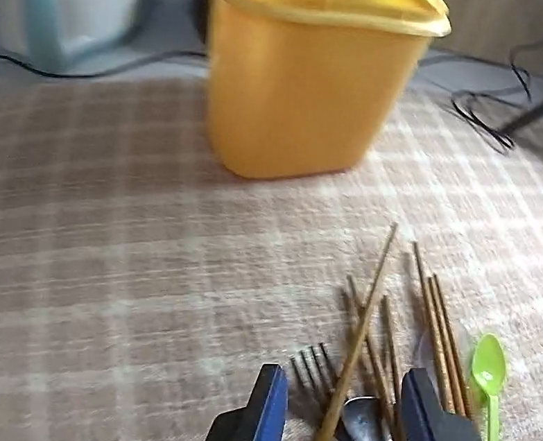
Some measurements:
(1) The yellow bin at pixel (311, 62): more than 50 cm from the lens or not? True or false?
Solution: false
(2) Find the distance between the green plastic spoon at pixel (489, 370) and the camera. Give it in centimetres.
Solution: 23 cm, roughly.
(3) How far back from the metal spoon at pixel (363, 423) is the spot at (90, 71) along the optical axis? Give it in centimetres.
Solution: Looks like 17 cm.
